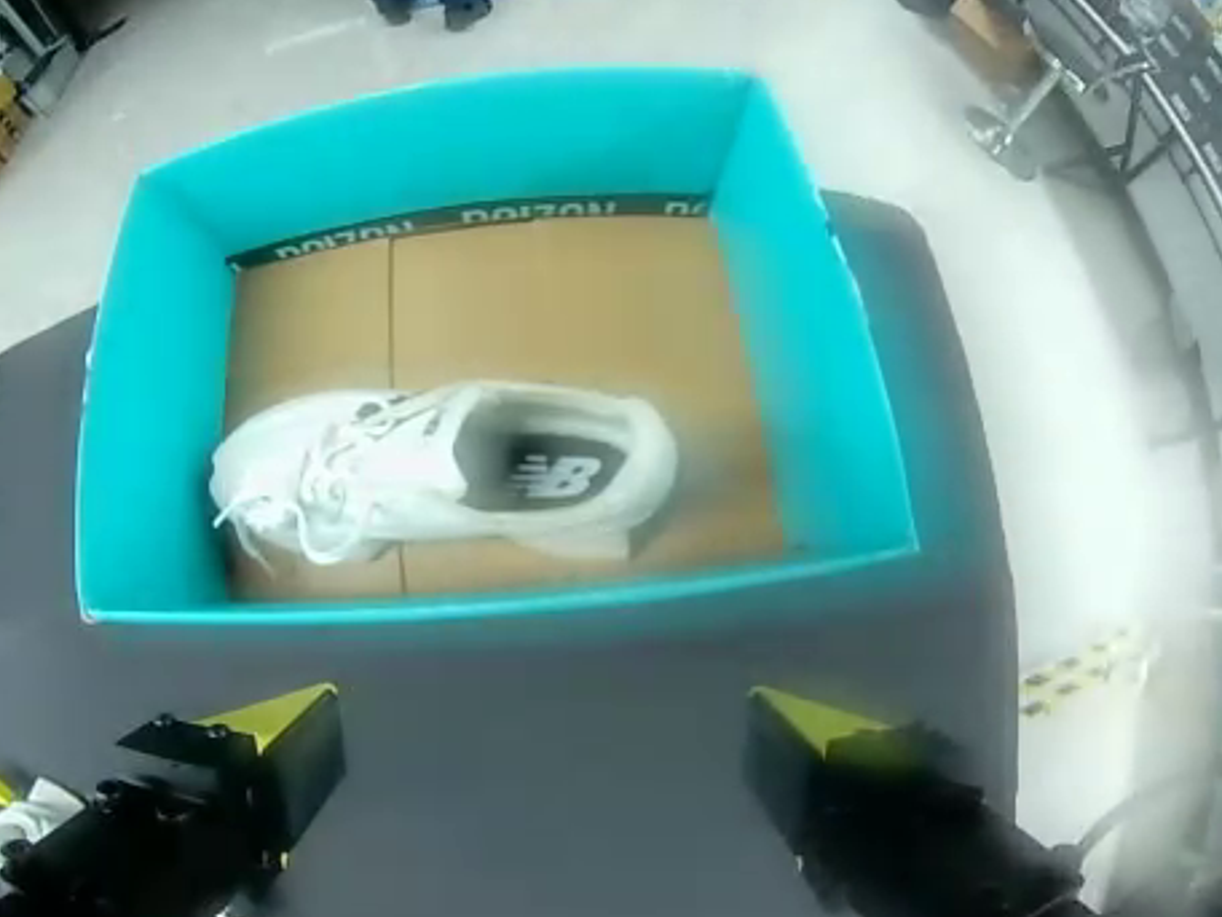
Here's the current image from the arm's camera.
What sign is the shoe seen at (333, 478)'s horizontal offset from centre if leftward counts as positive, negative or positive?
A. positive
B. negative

A.

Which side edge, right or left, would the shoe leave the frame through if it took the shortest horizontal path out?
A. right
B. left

B.

